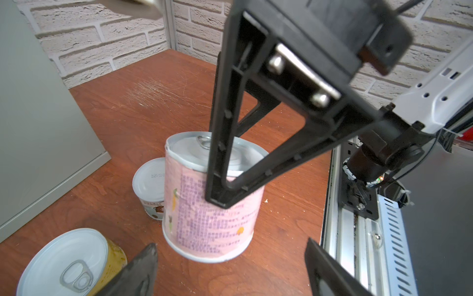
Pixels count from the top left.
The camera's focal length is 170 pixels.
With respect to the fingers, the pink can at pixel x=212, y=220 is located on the left.
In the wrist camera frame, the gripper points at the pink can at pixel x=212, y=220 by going up.
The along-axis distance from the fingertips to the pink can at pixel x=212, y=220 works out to 1 cm.
